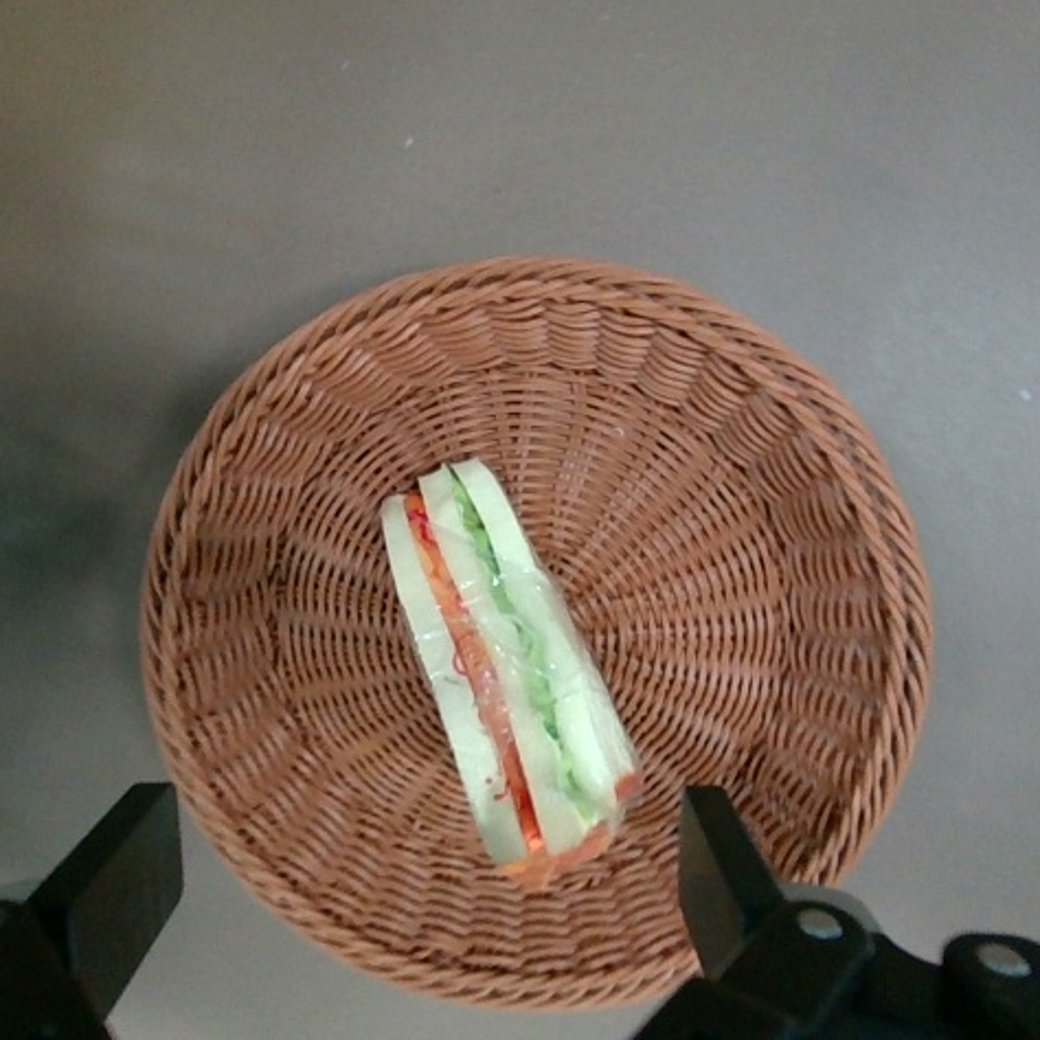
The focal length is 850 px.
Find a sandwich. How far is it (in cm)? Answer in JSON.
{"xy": [545, 755], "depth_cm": 25.6}
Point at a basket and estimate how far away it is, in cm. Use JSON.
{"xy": [709, 507], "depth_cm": 33.9}
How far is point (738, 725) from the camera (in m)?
0.354
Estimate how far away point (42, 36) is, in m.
0.338
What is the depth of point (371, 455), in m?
0.346
